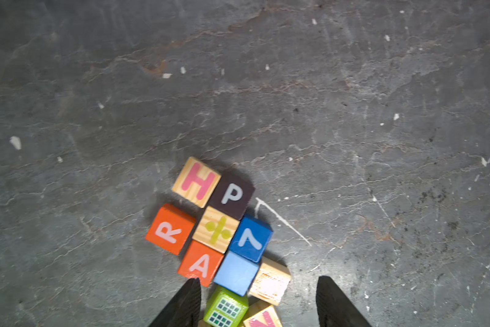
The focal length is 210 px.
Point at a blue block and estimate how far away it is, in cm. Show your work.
Location: (237, 270)
Edge pixels: (220, 265), (252, 281)
Size in the image = sqrt((252 - 220)^2 + (281 - 265)^2) = 36 px
True size: about 3.1 cm
Distance from the camera = focal length * true size / size in the image = 210 * 3.1 / 36 = 18.1 cm
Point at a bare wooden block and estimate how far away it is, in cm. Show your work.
Location: (272, 278)
Edge pixels: (256, 275), (286, 288)
Size in the image = sqrt((286 - 256)^2 + (288 - 275)^2) = 33 px
True size: about 3.0 cm
Distance from the camera = focal length * true size / size in the image = 210 * 3.0 / 33 = 19.1 cm
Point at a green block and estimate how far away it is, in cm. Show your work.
Location: (227, 307)
Edge pixels: (208, 300), (242, 318)
Size in the image = sqrt((242 - 208)^2 + (318 - 300)^2) = 38 px
True size: about 3.2 cm
Distance from the camera = focal length * true size / size in the image = 210 * 3.2 / 38 = 17.7 cm
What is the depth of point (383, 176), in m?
0.203
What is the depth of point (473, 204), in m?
0.217
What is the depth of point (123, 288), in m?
0.182
